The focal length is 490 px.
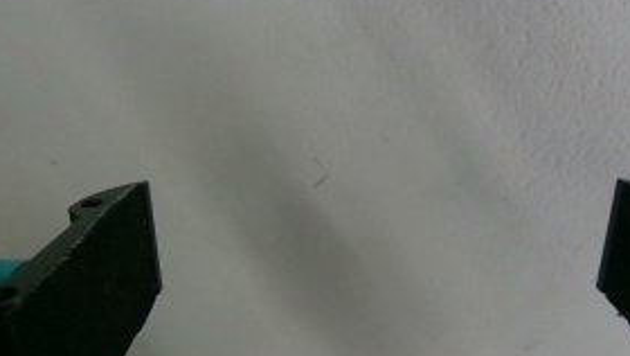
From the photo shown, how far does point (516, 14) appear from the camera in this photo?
0.458 feet

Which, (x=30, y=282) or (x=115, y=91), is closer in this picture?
(x=30, y=282)

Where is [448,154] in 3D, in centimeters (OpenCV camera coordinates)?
(4.0, -0.7, 14.5)

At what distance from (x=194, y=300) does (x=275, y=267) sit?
2.8 cm

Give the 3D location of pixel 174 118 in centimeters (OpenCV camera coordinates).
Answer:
(-4.2, -1.8, 14.7)

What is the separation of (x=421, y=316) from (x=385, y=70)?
76 millimetres

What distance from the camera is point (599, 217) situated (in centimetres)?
14.6

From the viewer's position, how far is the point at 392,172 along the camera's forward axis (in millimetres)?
147

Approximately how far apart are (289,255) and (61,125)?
0.079 m

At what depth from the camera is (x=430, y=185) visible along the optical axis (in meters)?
0.147

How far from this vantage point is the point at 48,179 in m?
0.151

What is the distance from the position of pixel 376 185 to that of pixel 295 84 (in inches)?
1.52

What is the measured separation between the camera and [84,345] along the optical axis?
74 millimetres

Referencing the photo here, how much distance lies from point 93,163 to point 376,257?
9.1 centimetres

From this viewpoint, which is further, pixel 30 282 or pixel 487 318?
pixel 487 318

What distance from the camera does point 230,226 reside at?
0.150m

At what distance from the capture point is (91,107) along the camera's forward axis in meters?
0.148

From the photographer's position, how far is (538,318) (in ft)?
0.492

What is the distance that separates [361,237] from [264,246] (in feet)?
0.098

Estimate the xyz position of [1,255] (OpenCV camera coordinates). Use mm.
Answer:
(-98, 24, 154)

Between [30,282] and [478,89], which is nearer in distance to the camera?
[30,282]
